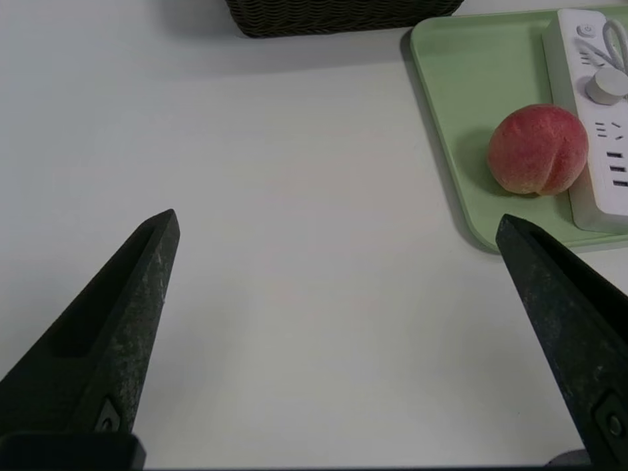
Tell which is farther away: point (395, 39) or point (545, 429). Point (395, 39).
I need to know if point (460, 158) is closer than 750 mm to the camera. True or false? True.
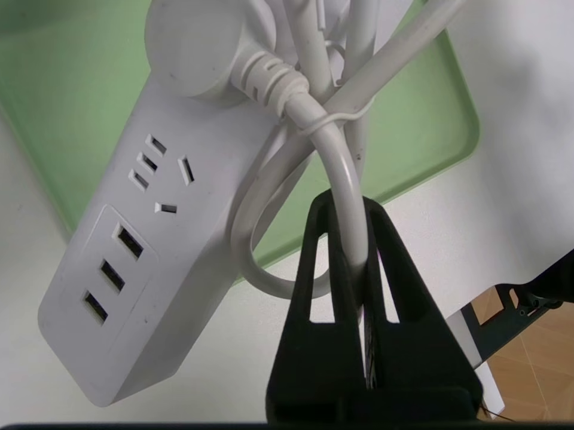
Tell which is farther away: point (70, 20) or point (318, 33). Point (70, 20).
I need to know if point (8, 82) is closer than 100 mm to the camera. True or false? False.
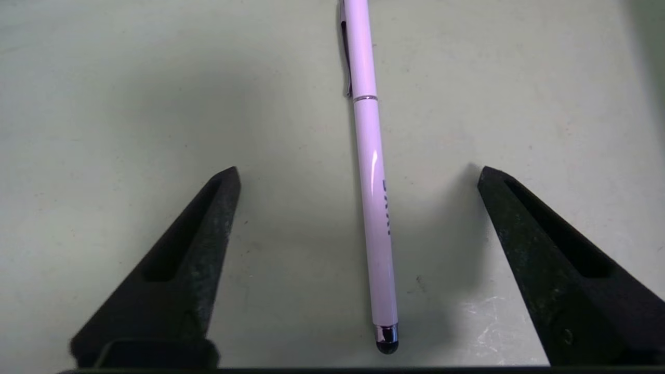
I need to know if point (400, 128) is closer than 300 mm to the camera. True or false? True.
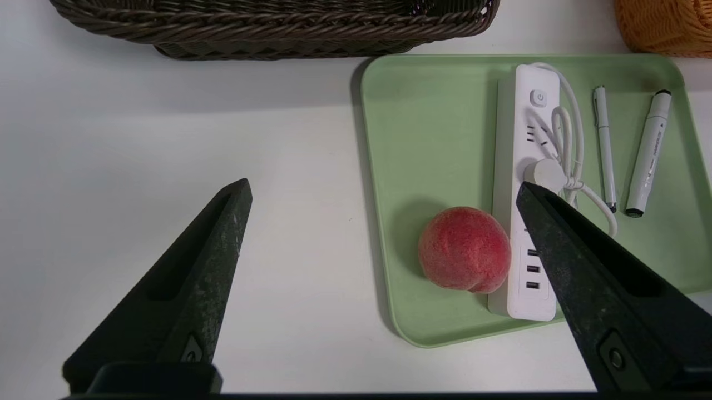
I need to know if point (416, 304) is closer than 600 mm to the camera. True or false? True.
